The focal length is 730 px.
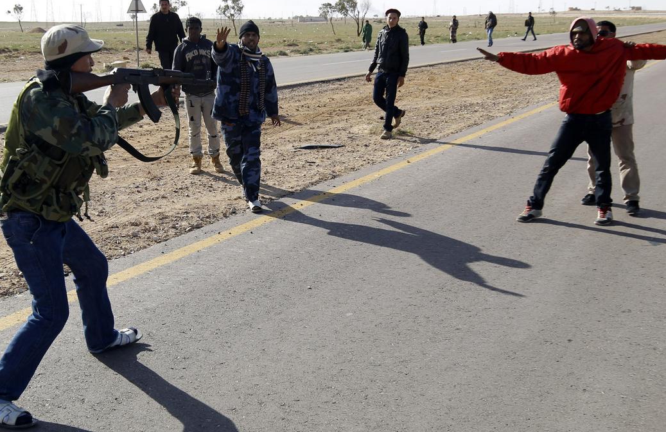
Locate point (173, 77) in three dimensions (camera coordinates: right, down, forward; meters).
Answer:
(-0.88, -0.76, 3.99)

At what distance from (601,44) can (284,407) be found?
4.64 meters

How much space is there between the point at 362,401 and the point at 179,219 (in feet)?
12.0

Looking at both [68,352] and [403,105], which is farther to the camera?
[403,105]

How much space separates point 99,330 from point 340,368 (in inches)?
53.5

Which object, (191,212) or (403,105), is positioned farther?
(403,105)

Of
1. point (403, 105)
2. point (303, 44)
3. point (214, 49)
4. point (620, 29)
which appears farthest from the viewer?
point (620, 29)

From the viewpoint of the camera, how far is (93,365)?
4.04 meters

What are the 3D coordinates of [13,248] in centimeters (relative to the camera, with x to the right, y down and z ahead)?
(-155, 16, 352)

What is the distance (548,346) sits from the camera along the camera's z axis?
4.31m

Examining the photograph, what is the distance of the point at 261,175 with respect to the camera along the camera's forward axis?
29.2ft

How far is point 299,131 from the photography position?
12.3 meters

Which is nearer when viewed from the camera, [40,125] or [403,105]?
[40,125]

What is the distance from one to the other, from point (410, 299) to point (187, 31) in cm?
520

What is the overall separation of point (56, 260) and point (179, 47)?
18.9 ft

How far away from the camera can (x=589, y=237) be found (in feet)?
21.3

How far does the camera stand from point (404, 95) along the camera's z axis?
1737 cm

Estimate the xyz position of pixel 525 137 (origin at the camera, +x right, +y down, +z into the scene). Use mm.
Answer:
(3021, -1230, 11542)

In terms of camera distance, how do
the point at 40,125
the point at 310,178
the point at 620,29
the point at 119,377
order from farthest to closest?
the point at 620,29 > the point at 310,178 > the point at 119,377 > the point at 40,125

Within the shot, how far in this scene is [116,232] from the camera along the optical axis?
21.1ft

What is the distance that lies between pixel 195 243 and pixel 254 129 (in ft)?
5.33

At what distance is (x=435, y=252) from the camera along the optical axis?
604 centimetres

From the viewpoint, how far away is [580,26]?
645 centimetres
